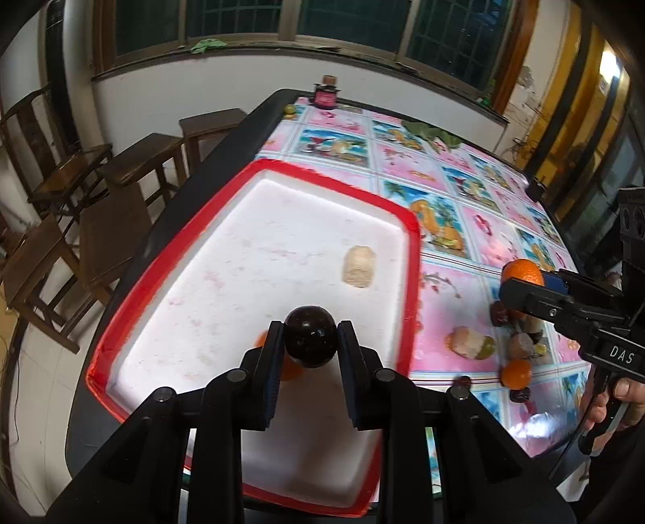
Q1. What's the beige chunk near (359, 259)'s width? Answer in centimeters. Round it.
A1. 3 cm

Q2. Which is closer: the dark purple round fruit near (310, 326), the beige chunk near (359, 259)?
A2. The dark purple round fruit

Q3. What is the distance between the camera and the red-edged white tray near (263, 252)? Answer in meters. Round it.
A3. 0.23 m

